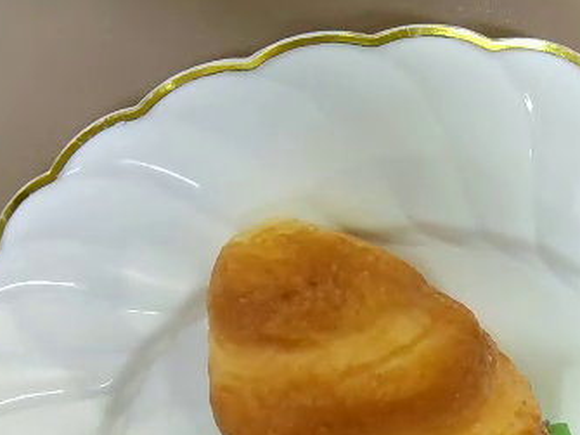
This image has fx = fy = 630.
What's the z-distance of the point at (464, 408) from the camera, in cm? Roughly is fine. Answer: 9 centimeters
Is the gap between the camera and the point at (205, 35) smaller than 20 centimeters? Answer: yes
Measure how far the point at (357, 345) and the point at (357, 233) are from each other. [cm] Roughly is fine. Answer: 3 centimeters
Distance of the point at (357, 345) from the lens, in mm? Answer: 93 millimeters
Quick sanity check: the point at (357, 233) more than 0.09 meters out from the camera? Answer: yes
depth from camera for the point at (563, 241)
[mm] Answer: 113 millimeters
